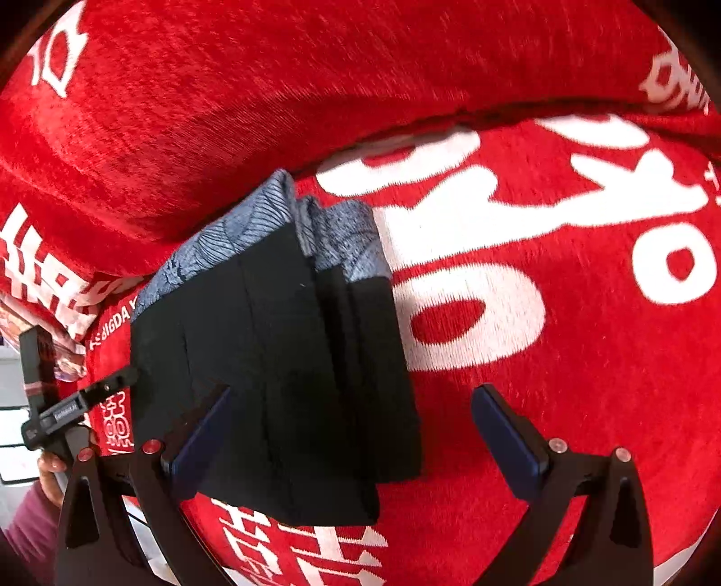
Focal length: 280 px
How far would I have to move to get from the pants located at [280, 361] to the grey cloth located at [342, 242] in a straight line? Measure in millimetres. It comes to 71 mm.
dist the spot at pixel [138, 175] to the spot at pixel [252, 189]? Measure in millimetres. The distance is about 107 mm.
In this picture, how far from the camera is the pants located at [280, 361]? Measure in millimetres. The depth is 130 mm.
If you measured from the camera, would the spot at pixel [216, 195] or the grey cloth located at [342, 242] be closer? the grey cloth located at [342, 242]
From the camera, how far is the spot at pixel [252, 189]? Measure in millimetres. Maybe 224 mm.
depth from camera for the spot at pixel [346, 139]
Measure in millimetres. Somewhere near 177 mm.
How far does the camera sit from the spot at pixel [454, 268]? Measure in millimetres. About 159 mm.
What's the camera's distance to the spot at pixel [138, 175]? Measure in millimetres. Approximately 148 mm.
